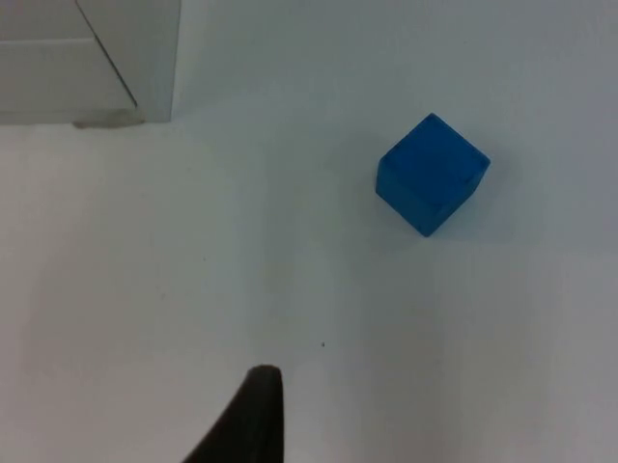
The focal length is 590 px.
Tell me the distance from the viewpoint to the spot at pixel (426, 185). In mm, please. 351 mm.
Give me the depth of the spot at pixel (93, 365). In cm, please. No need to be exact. Somewhere near 38 cm.
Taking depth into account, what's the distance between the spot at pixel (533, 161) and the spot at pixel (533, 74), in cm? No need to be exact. They're about 7 cm apart.
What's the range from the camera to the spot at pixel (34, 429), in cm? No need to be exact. Roughly 37 cm.
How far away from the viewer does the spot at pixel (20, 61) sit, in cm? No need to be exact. Close to 36 cm.
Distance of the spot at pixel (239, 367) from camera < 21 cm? No.
